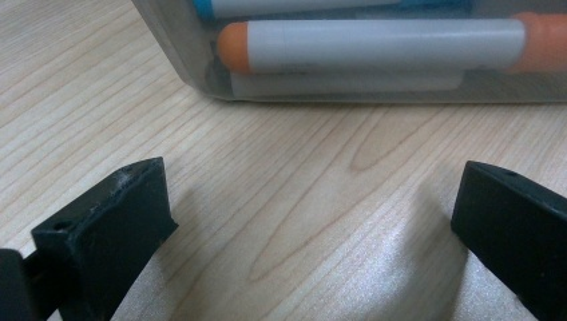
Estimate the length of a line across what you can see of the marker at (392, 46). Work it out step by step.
True size ≈ 1.5 cm
Edge pixels: (392, 21), (392, 70)
Size in pixels = 70 - 21 = 49 px
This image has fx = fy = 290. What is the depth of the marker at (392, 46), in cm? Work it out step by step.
Depth = focal length · true size / size in pixels = 290 · 1.5 / 49 = 8.9 cm
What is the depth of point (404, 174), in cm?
10.5
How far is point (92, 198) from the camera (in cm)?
6.2
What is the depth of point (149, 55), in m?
0.126
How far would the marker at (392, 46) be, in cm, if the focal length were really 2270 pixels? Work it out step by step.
Depth = focal length · true size / size in pixels = 2270 · 1.5 / 49 = 69.5 cm
